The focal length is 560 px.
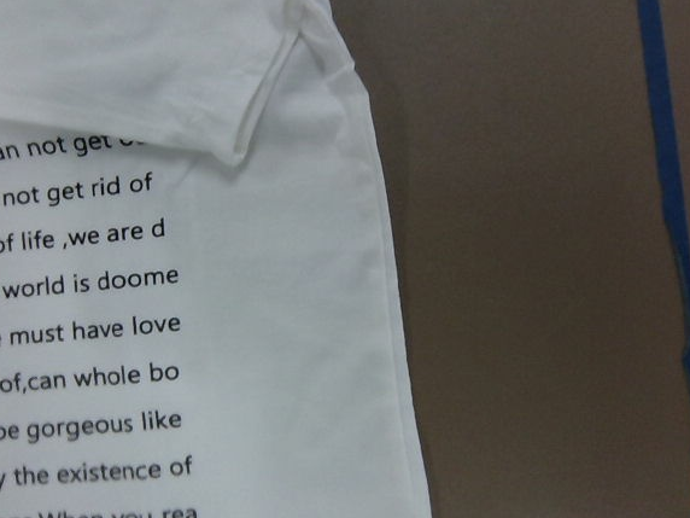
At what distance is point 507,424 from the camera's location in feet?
0.83

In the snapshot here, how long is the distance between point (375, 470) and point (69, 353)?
15.4cm

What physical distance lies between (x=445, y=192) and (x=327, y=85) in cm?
7.4

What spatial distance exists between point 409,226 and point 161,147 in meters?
0.12

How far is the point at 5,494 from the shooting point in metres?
0.26

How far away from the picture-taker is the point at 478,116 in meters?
0.26

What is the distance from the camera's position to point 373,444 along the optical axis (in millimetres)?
254

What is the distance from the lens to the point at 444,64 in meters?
0.26

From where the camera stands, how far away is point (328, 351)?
0.842 ft

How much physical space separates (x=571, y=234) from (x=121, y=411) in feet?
0.73

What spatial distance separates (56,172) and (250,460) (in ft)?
0.54

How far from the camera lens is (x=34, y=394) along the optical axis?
0.26 m

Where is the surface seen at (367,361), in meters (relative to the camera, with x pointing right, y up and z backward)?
(0.010, -0.047, -0.255)

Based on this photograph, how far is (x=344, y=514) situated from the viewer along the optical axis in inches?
9.99

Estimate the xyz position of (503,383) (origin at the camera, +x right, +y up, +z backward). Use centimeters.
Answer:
(7.2, -5.6, -25.3)

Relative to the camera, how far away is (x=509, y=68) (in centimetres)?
25.7

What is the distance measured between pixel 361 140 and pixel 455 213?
0.06 m

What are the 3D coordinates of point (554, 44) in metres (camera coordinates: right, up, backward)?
(0.096, 0.098, -0.256)
